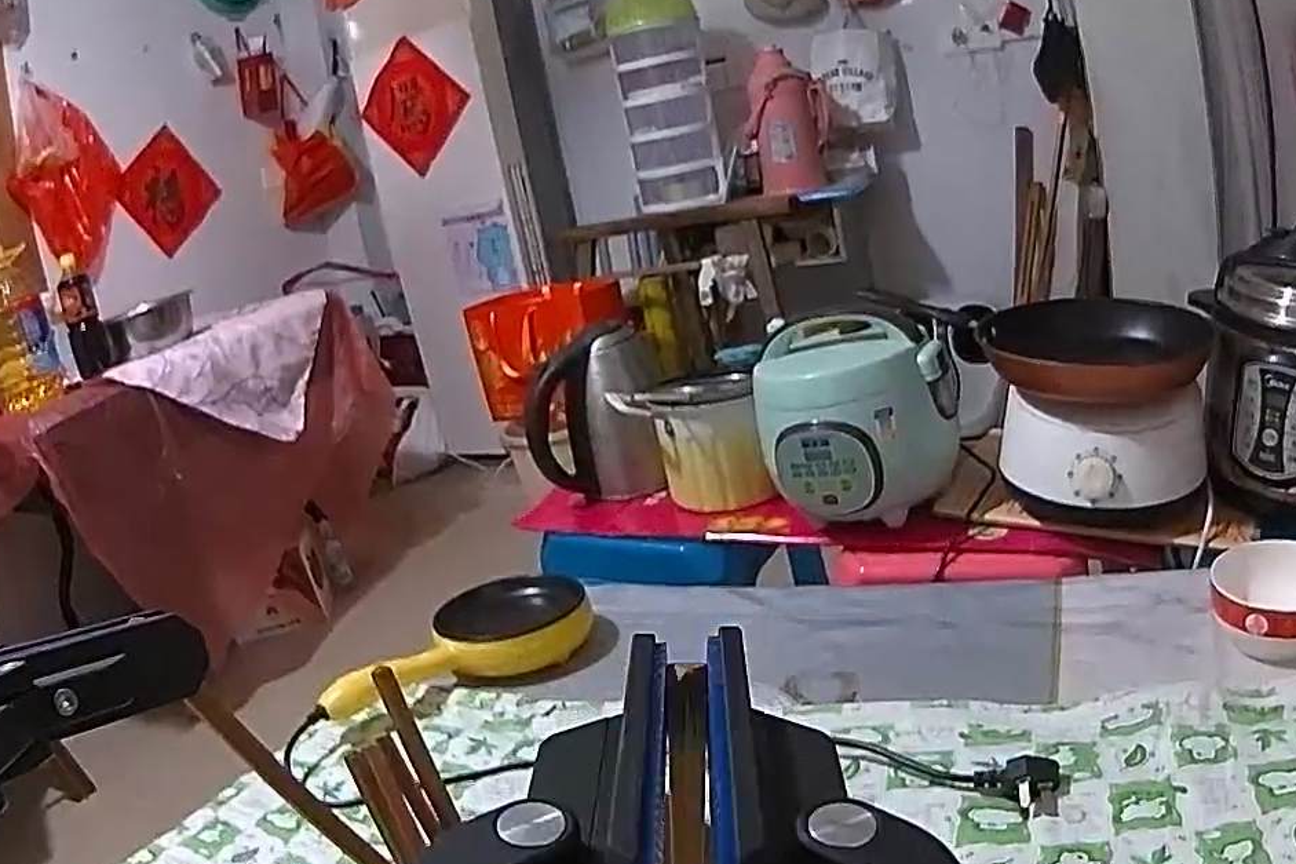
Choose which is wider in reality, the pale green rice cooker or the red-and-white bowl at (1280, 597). The pale green rice cooker.
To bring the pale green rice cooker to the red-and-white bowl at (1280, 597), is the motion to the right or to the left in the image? Right.
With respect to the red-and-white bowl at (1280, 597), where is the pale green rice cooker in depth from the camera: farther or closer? Farther.
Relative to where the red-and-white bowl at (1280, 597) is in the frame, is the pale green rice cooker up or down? Up.
